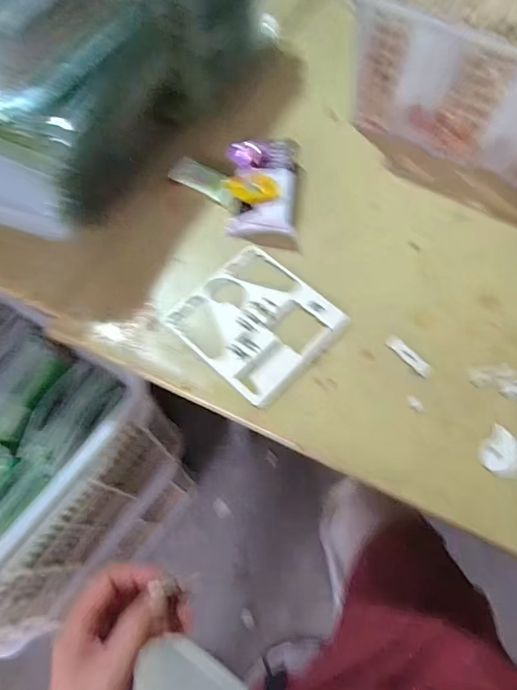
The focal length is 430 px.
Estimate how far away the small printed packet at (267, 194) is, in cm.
51.5
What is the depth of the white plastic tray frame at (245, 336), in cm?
45.4
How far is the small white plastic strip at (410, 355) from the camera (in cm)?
44.5
